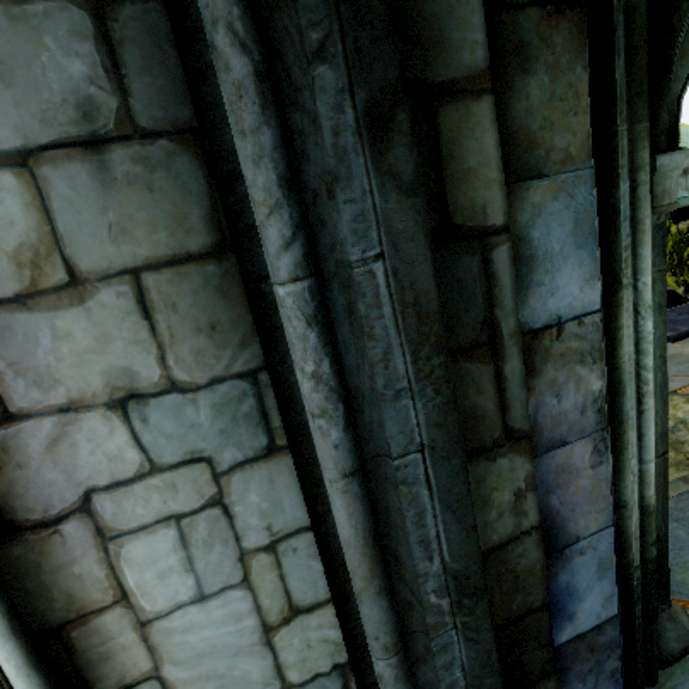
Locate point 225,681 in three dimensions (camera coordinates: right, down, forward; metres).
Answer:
(-0.27, 0.81, 1.35)

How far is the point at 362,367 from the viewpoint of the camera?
1.17 meters

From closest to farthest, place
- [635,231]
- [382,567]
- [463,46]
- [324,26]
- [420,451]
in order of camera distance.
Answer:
1. [324,26]
2. [463,46]
3. [420,451]
4. [382,567]
5. [635,231]

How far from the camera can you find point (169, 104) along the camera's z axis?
3.37 ft

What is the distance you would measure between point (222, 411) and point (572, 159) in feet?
3.10

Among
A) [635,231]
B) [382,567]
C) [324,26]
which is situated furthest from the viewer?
[635,231]

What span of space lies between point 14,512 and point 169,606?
375 mm

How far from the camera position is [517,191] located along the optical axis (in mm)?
1162

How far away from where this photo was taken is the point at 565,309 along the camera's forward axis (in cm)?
127

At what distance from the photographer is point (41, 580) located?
3.86 ft

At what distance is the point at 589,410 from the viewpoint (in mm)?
1366

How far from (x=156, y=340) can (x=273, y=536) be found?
52 cm

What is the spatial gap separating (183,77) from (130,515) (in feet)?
2.80

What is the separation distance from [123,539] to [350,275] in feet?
2.36

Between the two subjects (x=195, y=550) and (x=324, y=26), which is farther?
(x=195, y=550)

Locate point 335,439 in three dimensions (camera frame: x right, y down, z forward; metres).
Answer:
(-0.01, 0.20, 1.17)

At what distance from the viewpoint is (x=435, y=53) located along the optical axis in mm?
1013

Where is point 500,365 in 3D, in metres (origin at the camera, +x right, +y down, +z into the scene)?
(0.36, 0.05, 1.22)

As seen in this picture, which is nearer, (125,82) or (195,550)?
(125,82)

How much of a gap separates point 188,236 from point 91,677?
3.16 feet

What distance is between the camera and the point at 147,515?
1.20 meters

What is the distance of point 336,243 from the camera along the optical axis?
1.09 meters

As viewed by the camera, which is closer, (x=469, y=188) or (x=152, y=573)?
(x=469, y=188)
